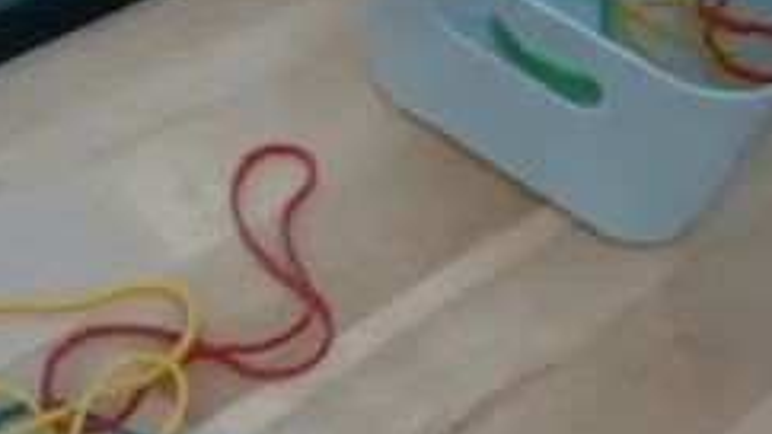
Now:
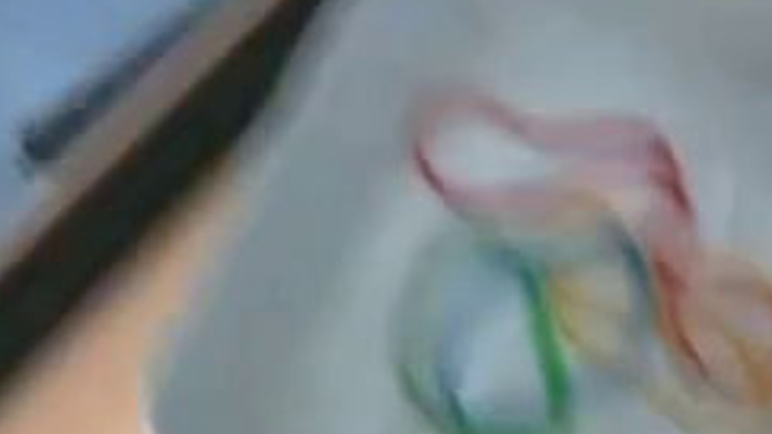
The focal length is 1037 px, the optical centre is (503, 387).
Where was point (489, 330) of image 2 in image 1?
[572, 13]
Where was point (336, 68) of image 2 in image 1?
out of view
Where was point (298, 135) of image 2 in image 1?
out of view
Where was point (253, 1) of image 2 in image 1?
out of view
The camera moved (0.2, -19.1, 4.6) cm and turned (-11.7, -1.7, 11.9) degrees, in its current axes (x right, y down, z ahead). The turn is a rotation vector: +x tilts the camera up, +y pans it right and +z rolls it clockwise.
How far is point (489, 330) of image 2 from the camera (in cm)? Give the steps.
In image 1: (572, 13)
Lens distortion: small
With the camera's turn undone = (572, 13) rotated by (11.7, 1.7, -11.9) degrees = (501, -259)
Parallax in y = -259 − 330 = -589 px
Pixels from centre = -259 − 387 = -646 px
Depth = (focal length × move down − pixels from centre × move ahead) ÷ parallax = (1037 × (-19.1) − (-646) × 4.6) ÷ (-589) = (-19806.7 − (-2971.6)) ÷ (-589) = -16835.1 ÷ (-589) = 28.6 cm
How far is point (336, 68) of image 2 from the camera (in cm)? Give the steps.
In image 1: out of view, so can't triangulate
Estimated depth ≈ 23.2 cm
